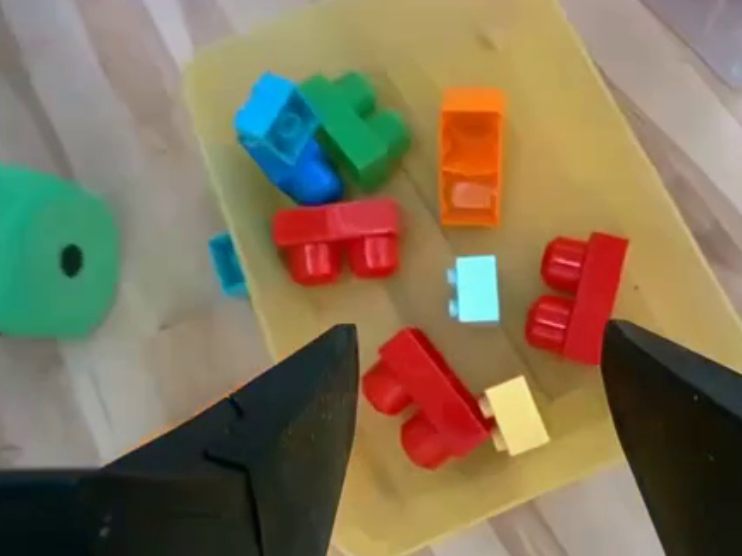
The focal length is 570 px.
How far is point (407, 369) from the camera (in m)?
0.267
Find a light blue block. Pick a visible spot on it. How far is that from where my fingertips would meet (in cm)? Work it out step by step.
Where the fingertips would meet: pixel (495, 357), depth: about 10.9 cm
Light blue block: pixel (474, 303), depth: about 27.0 cm
Forward = object depth - fingertip depth = 27.0 - 10.9 = 16.1 cm
Right of the fingertips: about 0.6 cm
Down from the fingertips: about 0.2 cm
Straight-line distance = sqrt(forward^2 + right^2 + down^2) = sqrt(16.1^2 + 0.6^2 + 0.2^2) = 16.1 cm
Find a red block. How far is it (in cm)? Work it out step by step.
Location: (582, 264)
Edges: (560, 353), (587, 241)
Size in pixels = sqrt((587 - 560)^2 + (353 - 241)^2) = 115 px
Actual size: about 5.6 cm
Depth = focal length * actual size / size in pixels = 570 * 5.6 / 115 = 27.8 cm
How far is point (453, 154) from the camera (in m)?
0.283
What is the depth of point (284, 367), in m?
0.085
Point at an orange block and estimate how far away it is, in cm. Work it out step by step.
Location: (470, 117)
Edges: (471, 88), (471, 224)
Size in pixels = 224 - 88 = 136 px
Actual size: about 6.9 cm
Depth = focal length * actual size / size in pixels = 570 * 6.9 / 136 = 28.9 cm
